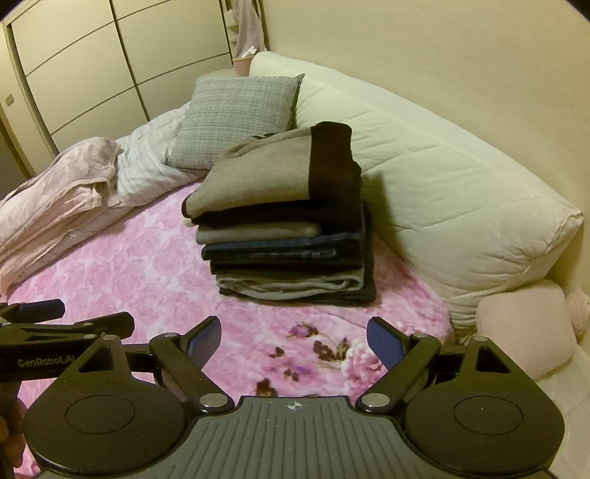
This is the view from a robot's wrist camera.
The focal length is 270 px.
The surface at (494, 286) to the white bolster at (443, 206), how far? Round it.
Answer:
18 cm
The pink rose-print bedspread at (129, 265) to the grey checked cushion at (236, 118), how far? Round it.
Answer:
58 cm
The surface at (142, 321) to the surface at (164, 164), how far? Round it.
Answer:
58 cm
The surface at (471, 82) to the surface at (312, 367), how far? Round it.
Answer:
69 cm
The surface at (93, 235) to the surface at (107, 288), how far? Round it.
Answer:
32 cm
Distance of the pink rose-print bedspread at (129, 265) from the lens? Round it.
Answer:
73 cm
